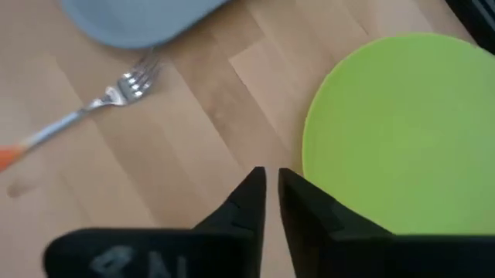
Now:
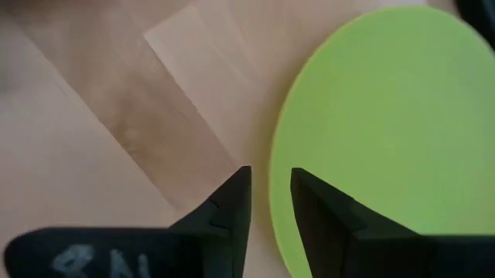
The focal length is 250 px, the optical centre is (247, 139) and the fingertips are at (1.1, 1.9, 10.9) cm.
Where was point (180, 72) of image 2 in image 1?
[249, 81]
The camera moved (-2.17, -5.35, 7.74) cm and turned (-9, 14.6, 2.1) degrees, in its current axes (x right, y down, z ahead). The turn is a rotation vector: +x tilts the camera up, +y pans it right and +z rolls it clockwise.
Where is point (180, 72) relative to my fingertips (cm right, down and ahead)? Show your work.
Match in image 1: (249, 81)
Lens distortion: small
With the camera's turn undone = (249, 81) rotated by (9, -14.6, -2.1) degrees = (179, 36)
Disparity in y = 36 - 72 = -36 px
Pixels from centre = 36 - 139 = -103 px
Depth = (focal length * move down - pixels from centre * move ahead) / disparity = (250 * (-5.35) - (-103) * 7.74) / (-36) = (-1337.5 - (-797.22)) / (-36) = -540.28 / (-36) = 15.0 cm
Right of the camera = (x - centre x) * depth / focal length = (180 - 247) * 15.0 / 250 = -4.0 cm
Down from the camera = (y - centre y) * depth / focal length = (72 - 139) * 15.0 / 250 = -4.0 cm
Offset = (right, down, depth) - fingertips = (-4.0, -4.0, 15.0) - (1.1, 1.9, 10.9) = (-5.1, -5.9, 4.1) cm
Between the fingers? no
